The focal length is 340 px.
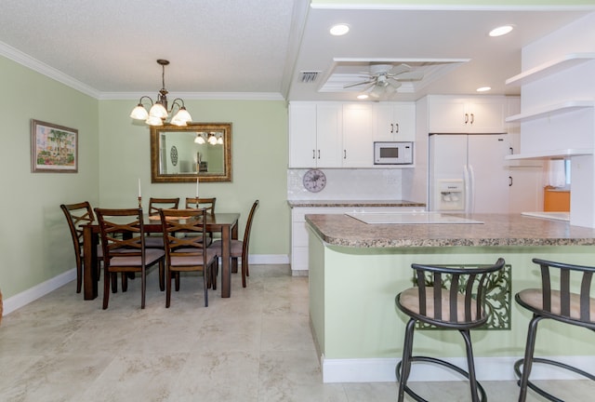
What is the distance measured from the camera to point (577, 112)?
7.11 feet

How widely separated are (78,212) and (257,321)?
2817 mm

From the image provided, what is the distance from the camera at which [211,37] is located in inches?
112

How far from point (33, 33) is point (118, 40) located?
0.64m

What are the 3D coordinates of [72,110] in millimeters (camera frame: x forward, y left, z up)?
(3996, 2648, 1065)

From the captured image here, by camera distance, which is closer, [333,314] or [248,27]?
[333,314]

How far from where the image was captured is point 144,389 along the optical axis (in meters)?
1.95

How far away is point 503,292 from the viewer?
6.51ft

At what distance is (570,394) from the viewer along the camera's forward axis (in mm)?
1891

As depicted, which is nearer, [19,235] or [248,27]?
[248,27]

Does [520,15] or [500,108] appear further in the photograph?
[500,108]

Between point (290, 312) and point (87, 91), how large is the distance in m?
3.71

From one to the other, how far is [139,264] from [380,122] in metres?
3.24

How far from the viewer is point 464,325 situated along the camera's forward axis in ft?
4.85

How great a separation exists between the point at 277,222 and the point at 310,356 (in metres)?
2.60

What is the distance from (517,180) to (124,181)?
497 centimetres

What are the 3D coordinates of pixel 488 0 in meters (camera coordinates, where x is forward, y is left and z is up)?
(2.01, -1.13, 1.19)

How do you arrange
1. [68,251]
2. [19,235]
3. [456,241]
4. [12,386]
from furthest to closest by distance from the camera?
[68,251]
[19,235]
[12,386]
[456,241]

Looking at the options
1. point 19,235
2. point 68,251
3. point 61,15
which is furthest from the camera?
point 68,251

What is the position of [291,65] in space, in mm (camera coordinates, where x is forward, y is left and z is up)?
(3275, 58, 1302)

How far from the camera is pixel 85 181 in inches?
168

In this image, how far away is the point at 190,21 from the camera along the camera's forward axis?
2580 mm

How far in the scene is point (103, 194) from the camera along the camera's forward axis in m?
4.63
